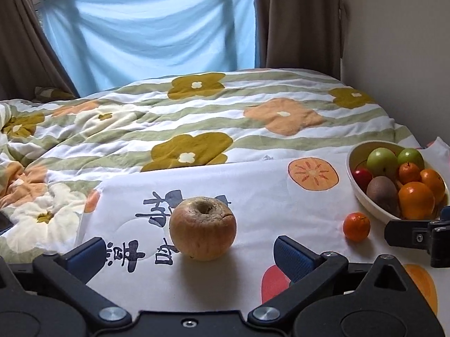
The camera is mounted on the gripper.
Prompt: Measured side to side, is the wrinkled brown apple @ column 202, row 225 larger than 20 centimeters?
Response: No.

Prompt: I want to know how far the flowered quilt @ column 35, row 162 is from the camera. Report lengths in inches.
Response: 35.0 inches.

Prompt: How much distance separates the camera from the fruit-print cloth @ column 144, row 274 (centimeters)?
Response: 28.8 centimeters.

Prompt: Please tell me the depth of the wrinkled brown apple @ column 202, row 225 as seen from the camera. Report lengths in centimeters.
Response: 26.0 centimeters.

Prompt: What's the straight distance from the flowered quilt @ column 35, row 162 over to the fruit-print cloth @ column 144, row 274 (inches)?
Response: 32.7 inches.

